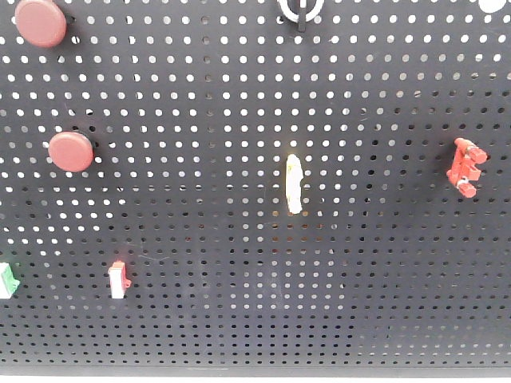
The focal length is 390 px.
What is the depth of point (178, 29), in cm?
33.4
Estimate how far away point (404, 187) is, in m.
0.404
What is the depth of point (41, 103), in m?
0.360
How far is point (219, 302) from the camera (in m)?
0.466
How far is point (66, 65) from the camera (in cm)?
34.7
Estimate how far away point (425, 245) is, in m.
0.431
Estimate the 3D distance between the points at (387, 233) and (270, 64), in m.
0.220
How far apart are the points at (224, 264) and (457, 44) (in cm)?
31.4
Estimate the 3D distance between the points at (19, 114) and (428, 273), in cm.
45.4
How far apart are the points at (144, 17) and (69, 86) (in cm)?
9.3
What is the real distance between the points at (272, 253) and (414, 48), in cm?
24.6
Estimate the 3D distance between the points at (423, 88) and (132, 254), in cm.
34.2
